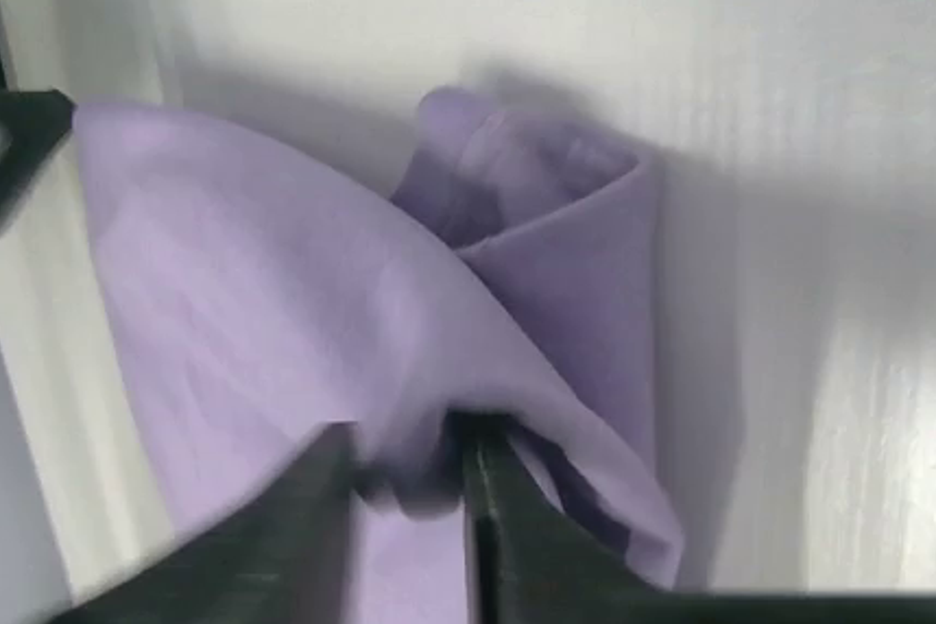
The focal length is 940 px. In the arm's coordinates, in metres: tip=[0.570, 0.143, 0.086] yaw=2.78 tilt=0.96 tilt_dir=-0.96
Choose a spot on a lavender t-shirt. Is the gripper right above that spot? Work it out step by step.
Lavender t-shirt: pixel (252, 295)
Spot straight below the gripper: (407, 445)
Error right in the picture ≈ -0.082 m
Error up in the picture ≈ -0.002 m
Picture right, in the arm's axes = (cos(yaw), sin(yaw)) = (cos(2.78), sin(2.78)) = (-0.935, 0.354)
Picture up, in the arm's axes = (-sin(yaw), cos(yaw)) = (-0.354, -0.935)
Move = error right * picture right + error up * picture up = -0.082 * (-0.935, 0.354) + (-0.002) * (-0.354, -0.935) = (0.077, -0.027) m
Goal = tip + move = (0.570, 0.143) + (0.077, -0.027) = (0.647, 0.116) m
Length of the move = sqrt(0.077^2 + (-0.027)^2) = 0.082 m
Lined up (within 0.02 m)? 0.082 >= 0.02, so no
